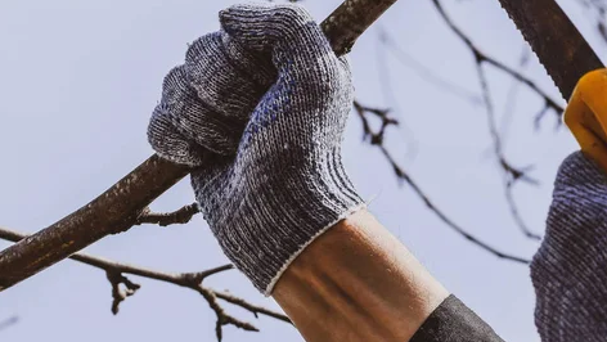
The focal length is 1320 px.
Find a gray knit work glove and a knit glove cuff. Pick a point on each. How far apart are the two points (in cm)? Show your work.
Gray knit work glove: at (261, 135), depth ≈ 72.9 cm
Knit glove cuff: at (278, 220), depth ≈ 72.1 cm
Gap across the image ≈ 4.7 cm
Depth gap = 72.9 − 72.1 = 0.8 cm
Total distance = √(gap across the image² + depth gap²) = √(4.7² + 0.8²) = 4.8 cm
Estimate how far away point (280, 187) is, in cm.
72.4
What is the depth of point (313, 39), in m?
0.75
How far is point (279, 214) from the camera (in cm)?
72.1
